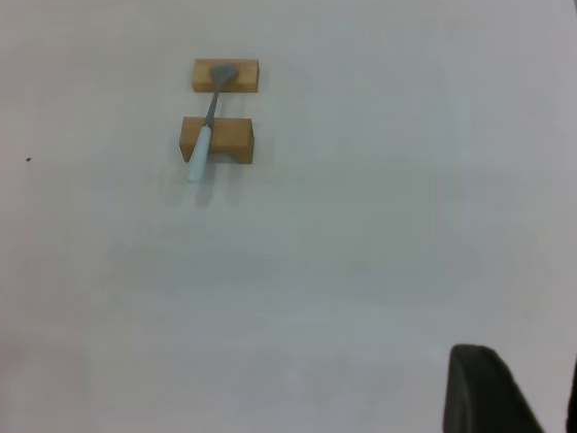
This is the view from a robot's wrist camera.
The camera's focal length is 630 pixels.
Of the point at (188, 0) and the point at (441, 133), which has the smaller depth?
The point at (441, 133).
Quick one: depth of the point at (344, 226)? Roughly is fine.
21 inches.
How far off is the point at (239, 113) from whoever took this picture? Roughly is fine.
23 inches.
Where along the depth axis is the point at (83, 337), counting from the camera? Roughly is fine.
19 inches.
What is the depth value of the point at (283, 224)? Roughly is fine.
21 inches.
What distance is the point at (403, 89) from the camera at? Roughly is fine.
23 inches.
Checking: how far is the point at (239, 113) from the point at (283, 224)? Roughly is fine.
5 inches.
